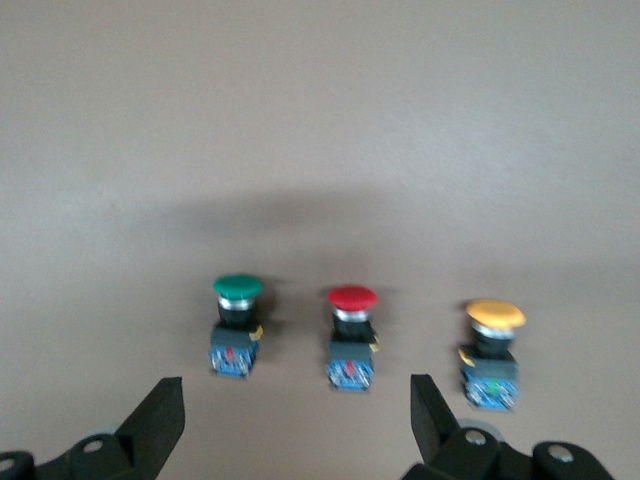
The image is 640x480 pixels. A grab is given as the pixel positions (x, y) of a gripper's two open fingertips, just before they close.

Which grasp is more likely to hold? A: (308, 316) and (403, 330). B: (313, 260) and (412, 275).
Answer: A

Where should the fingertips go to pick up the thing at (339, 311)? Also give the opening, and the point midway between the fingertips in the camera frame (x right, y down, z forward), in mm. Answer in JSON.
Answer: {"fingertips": [[317, 332], [390, 335]], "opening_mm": 60, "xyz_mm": [25, 76, 316]}

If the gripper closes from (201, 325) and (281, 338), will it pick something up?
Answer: Yes

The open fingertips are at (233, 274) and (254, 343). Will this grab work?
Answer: No

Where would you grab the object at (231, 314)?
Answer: [[208, 319], [275, 326]]

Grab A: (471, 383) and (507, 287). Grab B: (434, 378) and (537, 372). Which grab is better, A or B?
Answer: B

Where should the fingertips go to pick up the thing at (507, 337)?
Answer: [[446, 348], [523, 354]]

